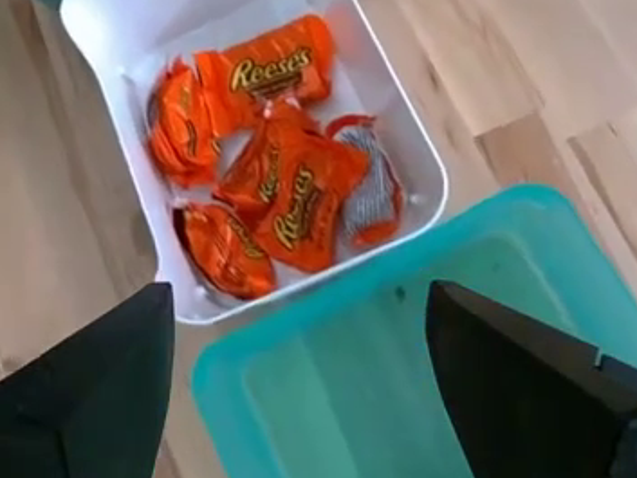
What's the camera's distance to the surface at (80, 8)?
29.3 centimeters.
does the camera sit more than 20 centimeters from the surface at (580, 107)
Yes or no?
Yes.
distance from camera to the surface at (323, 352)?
32.5 centimeters.
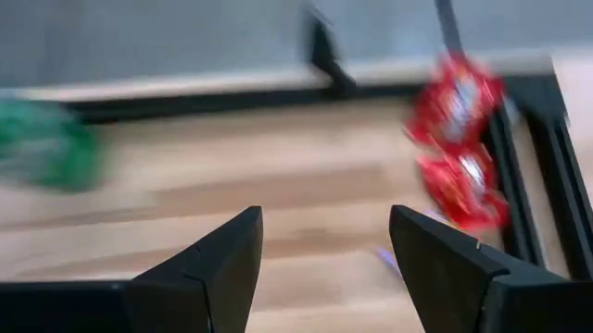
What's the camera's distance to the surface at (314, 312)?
26.2 centimeters.
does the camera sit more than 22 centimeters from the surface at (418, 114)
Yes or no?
Yes.
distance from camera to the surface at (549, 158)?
28.0 centimeters.
